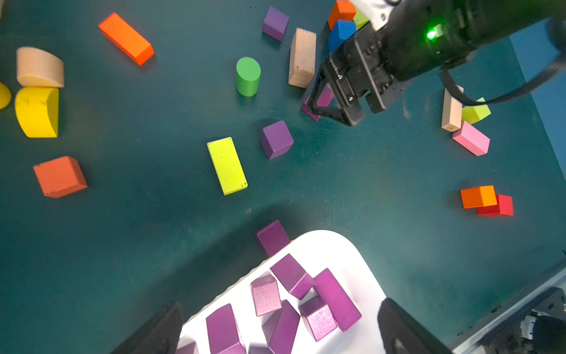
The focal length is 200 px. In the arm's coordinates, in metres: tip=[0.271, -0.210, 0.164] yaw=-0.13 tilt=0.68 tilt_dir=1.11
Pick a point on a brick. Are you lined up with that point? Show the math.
Brick: at (295, 279)
Going straight down, the gripper lands at: (254, 268)
Gap right in the image ≈ 0.049 m
Gap up in the image ≈ -0.018 m
Image right, in the arm's axes = (cos(yaw), sin(yaw)) = (cos(-0.13), sin(-0.13)) = (0.992, -0.130)
Image up, in the arm's axes = (-sin(yaw), cos(yaw)) = (0.130, 0.992)
Move = gap right * image right + gap up * image up = 0.049 * (0.992, -0.130) + (-0.018) * (0.130, 0.992) = (0.046, -0.024) m
Target = tip + move = (0.271, -0.210) + (0.046, -0.024) = (0.317, -0.234) m
Distance to move = sqrt(0.046^2 + (-0.024)^2) = 0.052 m
Lined up (within 0.02 m)? 0.052 >= 0.02, so no
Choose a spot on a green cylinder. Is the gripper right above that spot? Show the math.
Green cylinder: at (248, 69)
Going straight down, the gripper lands at: (254, 268)
Gap right in the image ≈ -0.008 m
Gap up in the image ≈ 0.209 m
Image right, in the arm's axes = (cos(yaw), sin(yaw)) = (cos(-0.13), sin(-0.13)) = (0.992, -0.130)
Image up, in the arm's axes = (-sin(yaw), cos(yaw)) = (0.130, 0.992)
Move = gap right * image right + gap up * image up = -0.008 * (0.992, -0.130) + 0.209 * (0.130, 0.992) = (0.019, 0.208) m
Target = tip + move = (0.271, -0.210) + (0.019, 0.208) = (0.290, -0.002) m
Distance to move = sqrt(0.019^2 + 0.208^2) = 0.209 m
Lined up (within 0.02 m)? 0.209 >= 0.02, so no
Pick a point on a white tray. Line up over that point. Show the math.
White tray: at (354, 277)
Going straight down, the gripper lands at: (254, 268)
Gap right in the image ≈ 0.120 m
Gap up in the image ≈ -0.020 m
Image right, in the arm's axes = (cos(yaw), sin(yaw)) = (cos(-0.13), sin(-0.13)) = (0.992, -0.130)
Image up, in the arm's axes = (-sin(yaw), cos(yaw)) = (0.130, 0.992)
Move = gap right * image right + gap up * image up = 0.120 * (0.992, -0.130) + (-0.020) * (0.130, 0.992) = (0.116, -0.035) m
Target = tip + move = (0.271, -0.210) + (0.116, -0.035) = (0.387, -0.245) m
Distance to move = sqrt(0.116^2 + (-0.035)^2) = 0.121 m
Lined up to begin with (within 0.02 m)? 0.121 >= 0.02, so no
